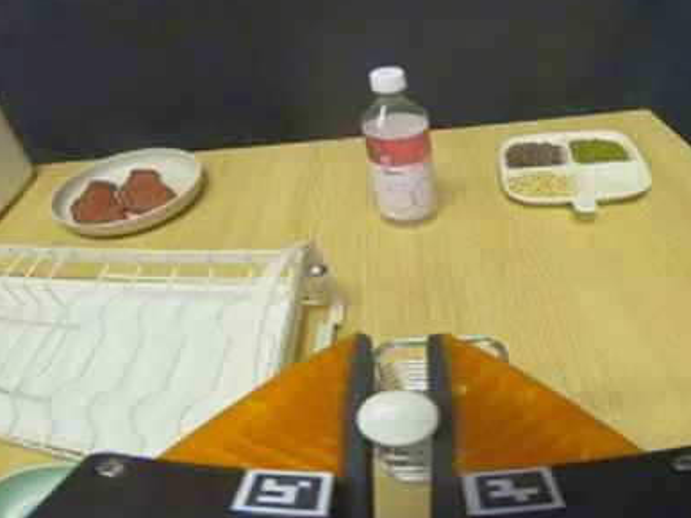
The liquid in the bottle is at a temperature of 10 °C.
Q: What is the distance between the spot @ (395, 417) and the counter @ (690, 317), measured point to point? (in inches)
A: approx 16.4 inches
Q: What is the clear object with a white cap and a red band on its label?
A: A plastic bottle
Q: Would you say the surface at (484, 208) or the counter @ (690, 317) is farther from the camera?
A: The surface at (484, 208) lies farther out.
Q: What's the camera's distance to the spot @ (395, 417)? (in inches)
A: Its depth is about 4.3 inches.
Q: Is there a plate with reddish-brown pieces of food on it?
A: Yes, a plate on the left side of the table holds reddish-brown pieces of food.
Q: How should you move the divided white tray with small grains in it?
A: Keep it level to avoid spilling
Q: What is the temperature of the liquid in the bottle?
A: 10 °C
